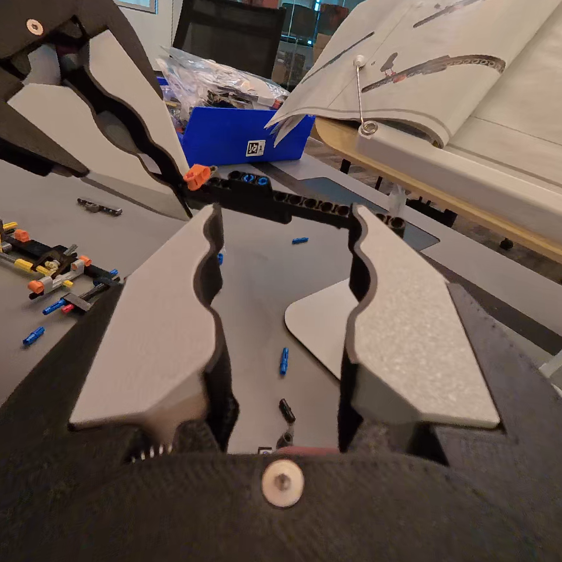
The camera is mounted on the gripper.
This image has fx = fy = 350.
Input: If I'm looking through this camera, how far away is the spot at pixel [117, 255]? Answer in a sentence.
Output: In this image, the depth of the spot at pixel [117, 255] is roughly 35.6 cm.
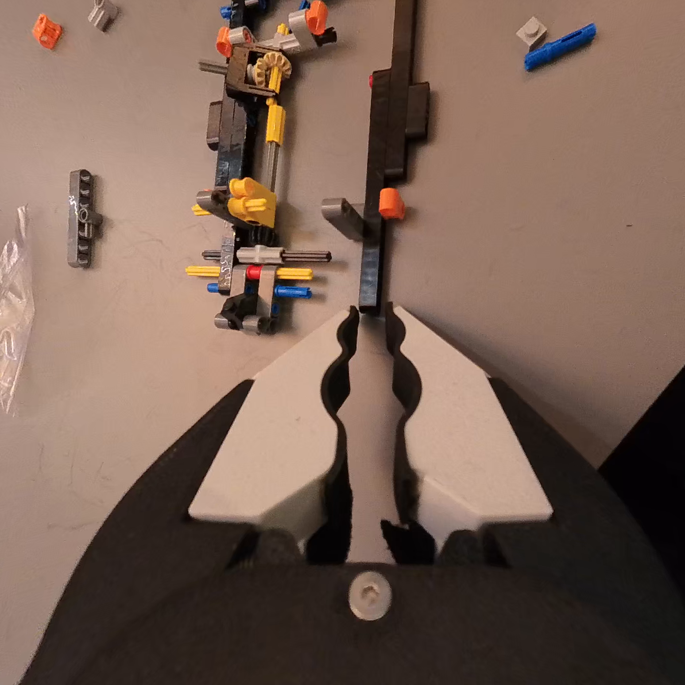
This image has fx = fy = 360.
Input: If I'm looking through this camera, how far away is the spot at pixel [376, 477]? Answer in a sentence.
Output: In this image, the depth of the spot at pixel [376, 477] is roughly 15.3 cm.
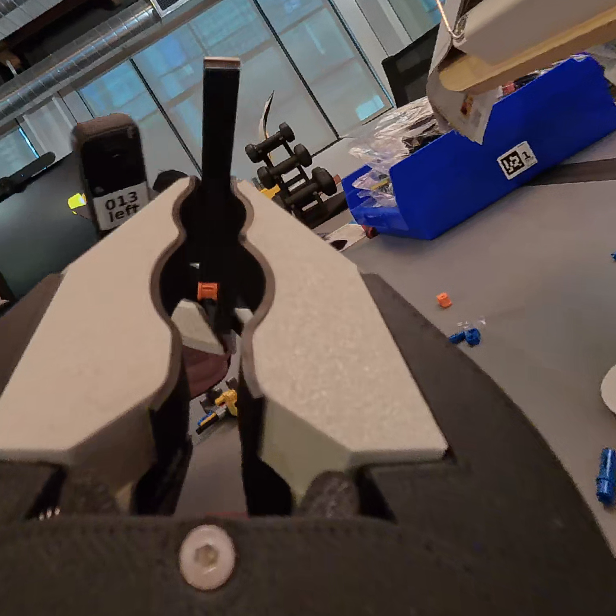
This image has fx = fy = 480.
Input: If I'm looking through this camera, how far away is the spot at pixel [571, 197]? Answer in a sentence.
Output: In this image, the depth of the spot at pixel [571, 197] is roughly 50.3 cm.
